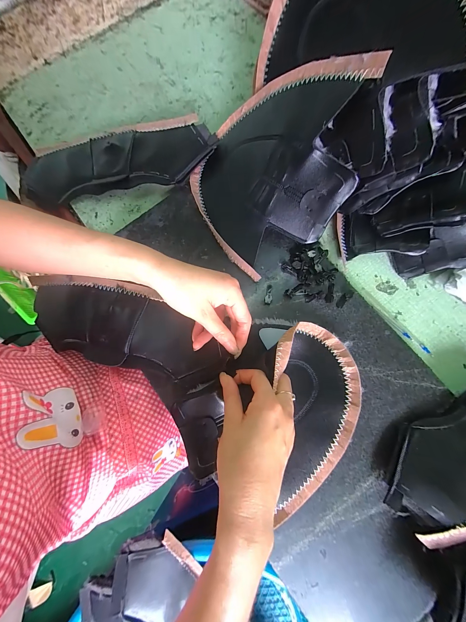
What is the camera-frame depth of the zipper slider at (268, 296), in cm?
31.6
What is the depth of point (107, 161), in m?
0.36
